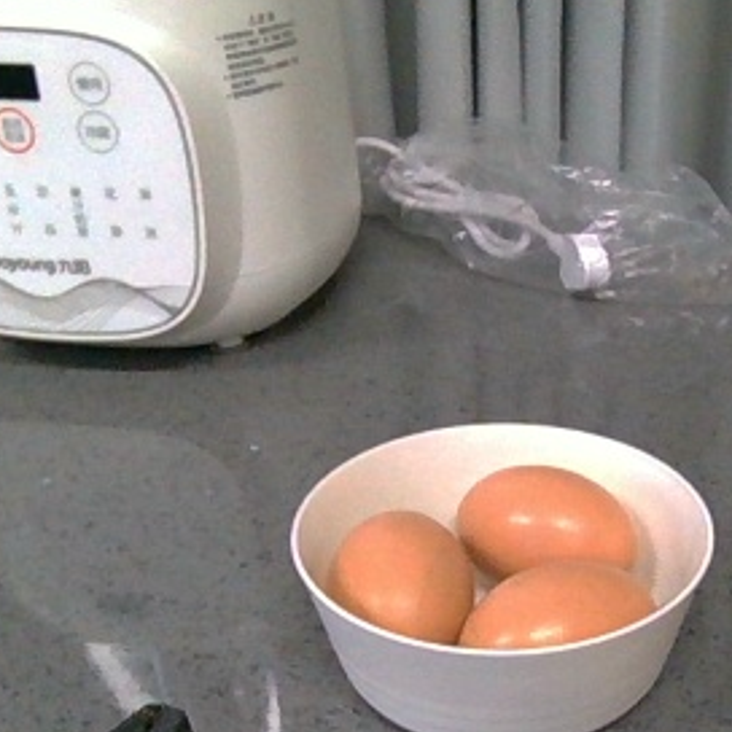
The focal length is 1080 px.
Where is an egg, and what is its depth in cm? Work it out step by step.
Location: (544, 523)
Edge pixels: (458, 526), (633, 515)
Size in the image = sqrt((633 - 458)**2 + (526 - 515)**2) = 175 px
True size ~ 5.4 cm
Distance from the camera = focal length * true size / size in the image = 1080 * 5.4 / 175 = 33.3 cm
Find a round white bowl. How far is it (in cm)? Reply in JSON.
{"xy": [507, 684], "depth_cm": 26.2}
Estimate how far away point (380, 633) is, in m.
0.26
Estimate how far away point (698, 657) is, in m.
0.32
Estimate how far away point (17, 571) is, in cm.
36.2
